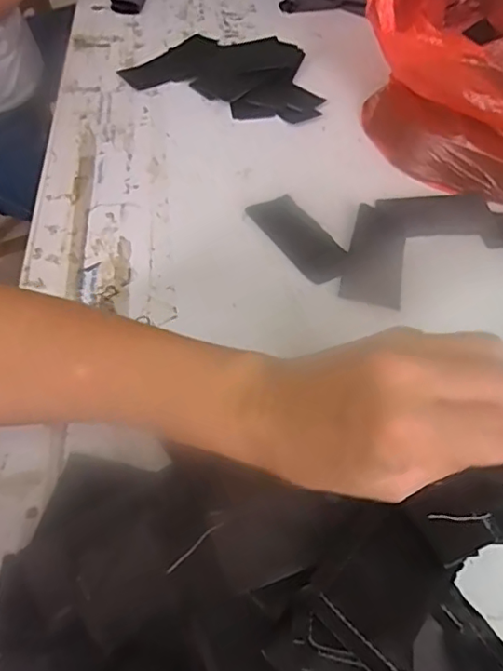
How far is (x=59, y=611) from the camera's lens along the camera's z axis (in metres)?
0.33

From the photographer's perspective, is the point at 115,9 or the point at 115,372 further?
the point at 115,9

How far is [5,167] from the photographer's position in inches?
35.95

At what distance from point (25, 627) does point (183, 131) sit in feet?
1.66

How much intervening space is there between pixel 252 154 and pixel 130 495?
40.6cm

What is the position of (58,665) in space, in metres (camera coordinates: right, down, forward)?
(-0.102, 0.174, 0.312)

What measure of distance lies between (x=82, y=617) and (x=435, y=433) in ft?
0.76

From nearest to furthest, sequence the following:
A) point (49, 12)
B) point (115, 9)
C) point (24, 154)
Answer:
point (115, 9)
point (24, 154)
point (49, 12)

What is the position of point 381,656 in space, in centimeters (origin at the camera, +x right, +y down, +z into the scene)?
(6.1, 15.0, 27.3)

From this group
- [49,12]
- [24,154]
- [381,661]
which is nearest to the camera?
[381,661]

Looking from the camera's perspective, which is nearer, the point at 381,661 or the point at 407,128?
the point at 381,661

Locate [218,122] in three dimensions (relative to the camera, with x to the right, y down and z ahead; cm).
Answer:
(-3.9, -25.4, 65.4)

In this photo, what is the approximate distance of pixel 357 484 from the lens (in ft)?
0.72

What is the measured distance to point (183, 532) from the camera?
32.8cm

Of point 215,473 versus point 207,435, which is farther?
point 215,473

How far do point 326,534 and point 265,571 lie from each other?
0.04 metres

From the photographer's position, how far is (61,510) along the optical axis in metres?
0.37

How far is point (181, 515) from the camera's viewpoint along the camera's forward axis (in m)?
0.34

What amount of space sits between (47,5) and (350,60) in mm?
866

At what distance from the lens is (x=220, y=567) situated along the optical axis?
0.31 m

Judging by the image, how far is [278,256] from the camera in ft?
1.71

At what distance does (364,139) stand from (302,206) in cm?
14.6

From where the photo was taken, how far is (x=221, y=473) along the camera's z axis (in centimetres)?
34.4
